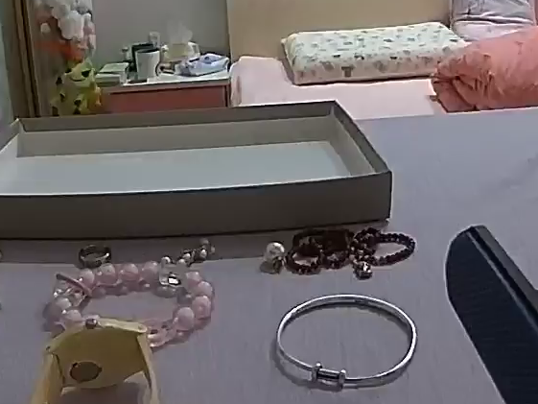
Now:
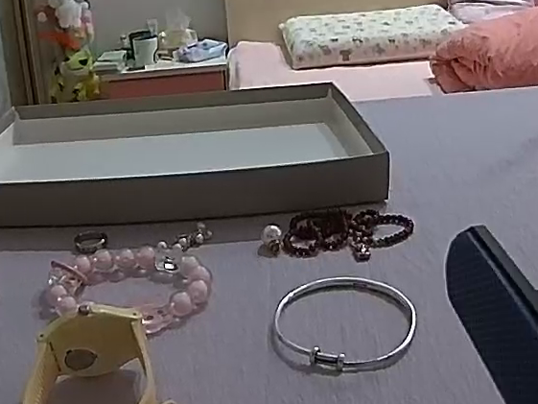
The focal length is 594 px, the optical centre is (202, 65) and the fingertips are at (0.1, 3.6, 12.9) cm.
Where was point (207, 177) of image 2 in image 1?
[211, 193]
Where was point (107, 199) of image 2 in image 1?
[112, 213]
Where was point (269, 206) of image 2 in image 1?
[271, 223]
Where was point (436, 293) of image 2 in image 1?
[436, 307]
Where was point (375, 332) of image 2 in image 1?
[375, 349]
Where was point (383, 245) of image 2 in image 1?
[384, 263]
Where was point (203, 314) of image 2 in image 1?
[206, 329]
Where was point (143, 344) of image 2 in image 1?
[148, 358]
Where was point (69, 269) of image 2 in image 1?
[74, 282]
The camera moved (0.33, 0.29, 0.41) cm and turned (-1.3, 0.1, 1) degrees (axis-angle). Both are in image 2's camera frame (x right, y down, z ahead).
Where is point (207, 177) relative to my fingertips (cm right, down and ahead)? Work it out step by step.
Same point in image 1: (211, 193)
Lens distortion: small
Without the rotation = (211, 193) rotated by (1.3, -0.1, -1) degrees = (212, 179)
Shift in x = 212 - 207 = 5 px, too small to triangulate
Depth ~ 37.7 cm
Right of the camera = (x - centre x) * depth / focal length = (207 - 202) * 37.7 / 594 = 0.3 cm
Down from the camera = (y - centre y) * depth / focal length = (177 - 65) * 37.7 / 594 = 7.1 cm
Offset = (right, down, depth) - fingertips = (0.3, 7.1, 37.7) - (0.1, 3.6, 12.9) = (0.2, 3.5, 24.8) cm
Between the fingers? no
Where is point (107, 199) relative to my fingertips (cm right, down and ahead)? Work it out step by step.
Same point in image 1: (112, 213)
Lens distortion: small
Without the rotation = (112, 213) rotated by (1.3, -0.1, -1) degrees = (114, 200)
Shift in x = 114 - 107 = 7 px, too small to triangulate
Depth ~ 38.3 cm
Right of the camera ~ -6.3 cm
Down from the camera ~ 8.8 cm
Offset = (right, down, depth) - fingertips = (-6.3, 8.8, 38.3) - (0.1, 3.6, 12.9) = (-6.4, 5.2, 25.4) cm
Between the fingers? no
